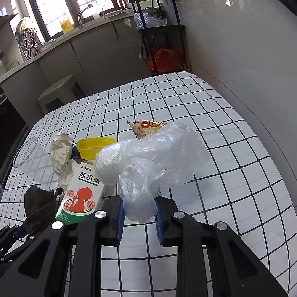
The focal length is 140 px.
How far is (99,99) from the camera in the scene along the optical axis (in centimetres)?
41.7

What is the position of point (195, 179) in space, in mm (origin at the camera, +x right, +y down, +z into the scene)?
(68, 43, 189)

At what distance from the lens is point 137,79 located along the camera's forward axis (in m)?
1.060

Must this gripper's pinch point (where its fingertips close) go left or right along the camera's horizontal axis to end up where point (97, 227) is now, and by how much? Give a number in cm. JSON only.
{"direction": "left", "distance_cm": 1.9}

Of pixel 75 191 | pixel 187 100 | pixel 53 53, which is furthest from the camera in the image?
pixel 53 53

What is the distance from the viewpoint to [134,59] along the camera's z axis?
0.932 meters

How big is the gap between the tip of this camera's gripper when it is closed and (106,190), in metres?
0.098

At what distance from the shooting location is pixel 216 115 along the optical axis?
0.862 feet

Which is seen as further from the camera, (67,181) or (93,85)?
(93,85)

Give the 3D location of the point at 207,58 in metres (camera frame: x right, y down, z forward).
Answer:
(0.251, -0.377, 0.457)

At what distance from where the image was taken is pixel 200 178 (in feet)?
0.617

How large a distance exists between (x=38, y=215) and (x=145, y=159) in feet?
0.577

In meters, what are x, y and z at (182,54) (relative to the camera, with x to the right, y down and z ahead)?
(0.199, -0.517, 0.634)

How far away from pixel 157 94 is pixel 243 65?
0.903ft

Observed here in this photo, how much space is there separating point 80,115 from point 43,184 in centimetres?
23.0

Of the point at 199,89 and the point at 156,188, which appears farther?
the point at 199,89

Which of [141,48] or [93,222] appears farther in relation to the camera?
[141,48]

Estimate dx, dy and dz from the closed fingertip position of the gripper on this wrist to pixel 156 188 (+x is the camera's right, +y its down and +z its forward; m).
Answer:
(0.013, -0.014, -0.025)

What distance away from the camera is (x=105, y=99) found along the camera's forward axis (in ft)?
1.332

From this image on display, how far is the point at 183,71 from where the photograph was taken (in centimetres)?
42.6

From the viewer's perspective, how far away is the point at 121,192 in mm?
100

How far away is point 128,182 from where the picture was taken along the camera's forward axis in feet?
0.339

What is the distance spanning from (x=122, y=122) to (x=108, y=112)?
0.071 m

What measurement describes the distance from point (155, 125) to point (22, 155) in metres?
0.262

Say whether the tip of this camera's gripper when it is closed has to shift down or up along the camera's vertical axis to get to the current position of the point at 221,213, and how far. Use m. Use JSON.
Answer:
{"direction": "down", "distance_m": 0.038}

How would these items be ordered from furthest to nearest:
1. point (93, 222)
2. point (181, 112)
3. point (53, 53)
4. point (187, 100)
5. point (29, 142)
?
point (53, 53), point (187, 100), point (181, 112), point (29, 142), point (93, 222)

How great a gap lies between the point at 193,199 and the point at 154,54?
2.448 feet
